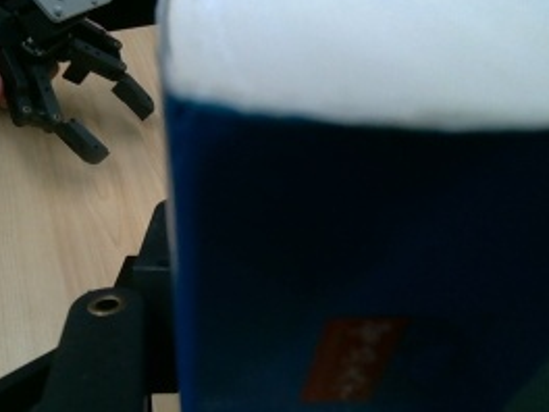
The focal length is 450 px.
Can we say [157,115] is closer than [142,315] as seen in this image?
No

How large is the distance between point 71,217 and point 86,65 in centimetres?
13.2

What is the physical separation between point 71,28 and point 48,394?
14.28 inches

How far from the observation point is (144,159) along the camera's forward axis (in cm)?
38.5

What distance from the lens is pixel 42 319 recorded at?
0.277m

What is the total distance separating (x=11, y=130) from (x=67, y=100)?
6.3 centimetres

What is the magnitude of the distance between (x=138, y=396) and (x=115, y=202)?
31.0cm

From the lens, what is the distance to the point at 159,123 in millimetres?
420

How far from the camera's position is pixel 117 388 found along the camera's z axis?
0.061 metres

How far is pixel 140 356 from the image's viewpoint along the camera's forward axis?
0.067 meters

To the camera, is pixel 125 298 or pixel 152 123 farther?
pixel 152 123

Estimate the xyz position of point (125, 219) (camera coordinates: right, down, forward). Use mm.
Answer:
(-115, 11, 339)

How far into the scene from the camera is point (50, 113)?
32.3 cm

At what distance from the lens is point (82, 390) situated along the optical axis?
60 millimetres

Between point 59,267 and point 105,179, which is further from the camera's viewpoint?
point 105,179

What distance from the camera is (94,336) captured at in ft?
0.230

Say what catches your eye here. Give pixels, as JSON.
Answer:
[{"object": "blue book", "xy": [410, 259]}]

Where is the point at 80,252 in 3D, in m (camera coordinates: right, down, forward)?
(-0.141, 0.034, 0.314)
